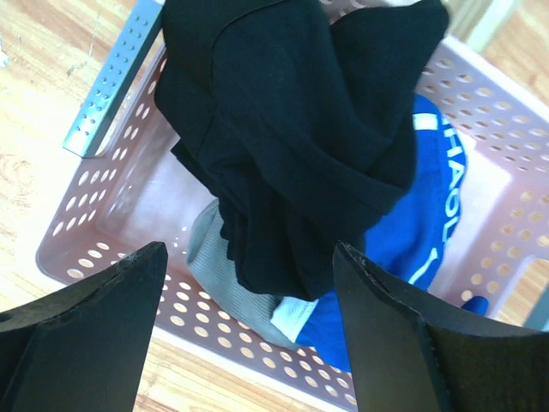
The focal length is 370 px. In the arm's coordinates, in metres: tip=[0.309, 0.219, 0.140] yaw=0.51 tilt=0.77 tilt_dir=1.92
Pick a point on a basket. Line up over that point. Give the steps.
Basket: at (546, 205)
Going straight down, the gripper lands at: (239, 230)
Offset right in the picture ≈ 0.222 m
Offset up in the picture ≈ 0.008 m
Picture right, in the arm's axes = (cos(yaw), sin(yaw)) = (cos(0.51), sin(0.51)) = (0.873, 0.488)
Picture up, in the arm's axes = (-sin(yaw), cos(yaw)) = (-0.488, 0.873)
Move = offset right * picture right + offset up * picture up = 0.222 * (0.873, 0.488) + 0.008 * (-0.488, 0.873) = (0.190, 0.115) m
Goal = tip + move = (0.309, 0.219) + (0.190, 0.115) = (0.499, 0.334) m
Length of the move = sqrt(0.190^2 + 0.115^2) = 0.222 m
Lined up already (within 0.02 m)? 0.222 >= 0.02, so no
